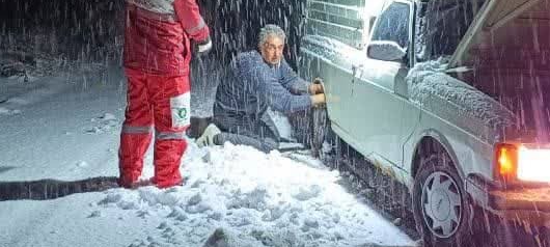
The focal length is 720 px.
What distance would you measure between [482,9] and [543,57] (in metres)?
0.69

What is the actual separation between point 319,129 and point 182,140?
5.97 ft

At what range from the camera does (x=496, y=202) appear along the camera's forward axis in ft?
13.3

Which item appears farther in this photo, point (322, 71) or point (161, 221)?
point (322, 71)

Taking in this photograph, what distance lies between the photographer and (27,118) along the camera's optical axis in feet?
29.9

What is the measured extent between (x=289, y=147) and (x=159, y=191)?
73.7 inches

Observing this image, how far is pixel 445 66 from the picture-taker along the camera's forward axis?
16.6ft

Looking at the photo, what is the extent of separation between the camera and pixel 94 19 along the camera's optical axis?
23.6 meters

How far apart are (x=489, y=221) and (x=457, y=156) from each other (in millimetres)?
457

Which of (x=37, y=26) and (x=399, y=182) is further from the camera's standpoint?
(x=37, y=26)

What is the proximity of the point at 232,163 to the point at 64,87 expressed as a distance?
257 inches

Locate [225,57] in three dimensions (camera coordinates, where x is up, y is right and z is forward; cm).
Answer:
(153, -111, 1674)

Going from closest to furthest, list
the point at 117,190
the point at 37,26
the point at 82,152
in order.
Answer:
the point at 117,190 < the point at 82,152 < the point at 37,26

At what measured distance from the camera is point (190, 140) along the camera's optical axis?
7558 mm

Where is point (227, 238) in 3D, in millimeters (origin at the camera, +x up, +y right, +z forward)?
(-677, -271, 4296)

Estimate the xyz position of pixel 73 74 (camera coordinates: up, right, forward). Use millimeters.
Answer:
(925, -3729, 13747)

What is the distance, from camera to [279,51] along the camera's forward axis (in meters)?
6.82

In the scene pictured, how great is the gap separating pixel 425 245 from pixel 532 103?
1245 millimetres

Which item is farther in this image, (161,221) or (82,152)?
(82,152)

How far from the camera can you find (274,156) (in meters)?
6.83

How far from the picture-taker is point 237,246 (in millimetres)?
4272

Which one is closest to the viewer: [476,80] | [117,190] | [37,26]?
[476,80]

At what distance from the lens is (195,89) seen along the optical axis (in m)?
11.8
